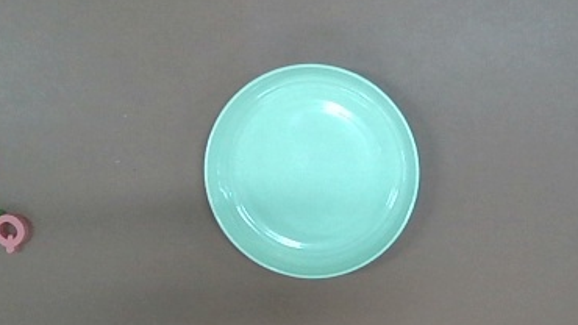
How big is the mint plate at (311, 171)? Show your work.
Physical span ~ 19.9 cm
Opposite edges: (203, 171), (419, 171)
Span in pixels = 419 - 203 = 216 px
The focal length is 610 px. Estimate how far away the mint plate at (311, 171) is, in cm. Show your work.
Depth = focal length * physical span / span in pixels = 610 * 19.9 / 216 = 56.2 cm
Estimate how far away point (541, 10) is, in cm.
55.2
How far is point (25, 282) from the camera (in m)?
0.609
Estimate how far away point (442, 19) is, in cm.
55.6
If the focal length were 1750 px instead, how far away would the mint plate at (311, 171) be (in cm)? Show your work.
Depth = focal length * physical span / span in pixels = 1750 * 19.9 / 216 = 161.2 cm
